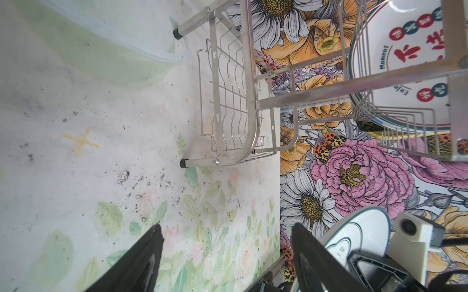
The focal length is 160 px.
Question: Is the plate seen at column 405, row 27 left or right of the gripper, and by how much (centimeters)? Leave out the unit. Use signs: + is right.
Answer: 26.0

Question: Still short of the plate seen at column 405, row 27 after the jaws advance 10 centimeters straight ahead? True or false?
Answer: True

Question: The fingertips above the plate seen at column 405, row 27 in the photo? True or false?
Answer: False

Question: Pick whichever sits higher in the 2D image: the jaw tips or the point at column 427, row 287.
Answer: The jaw tips

